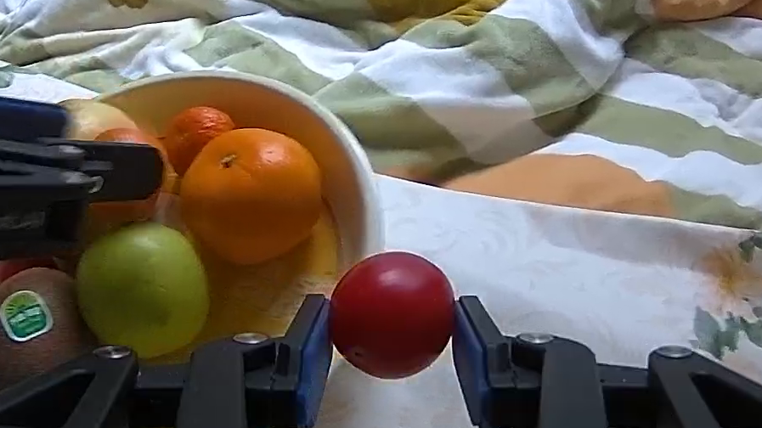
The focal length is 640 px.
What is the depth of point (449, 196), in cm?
30.5
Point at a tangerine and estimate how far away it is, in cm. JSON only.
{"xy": [192, 126], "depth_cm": 27.4}
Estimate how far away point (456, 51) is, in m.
0.513
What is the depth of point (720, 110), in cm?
55.7
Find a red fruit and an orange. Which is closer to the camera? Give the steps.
Red fruit: at (395, 303), depth ≈ 12.8 cm
Orange: at (253, 184), depth ≈ 23.4 cm
Comparison: 12.8 < 23.4
Closer to the camera: red fruit
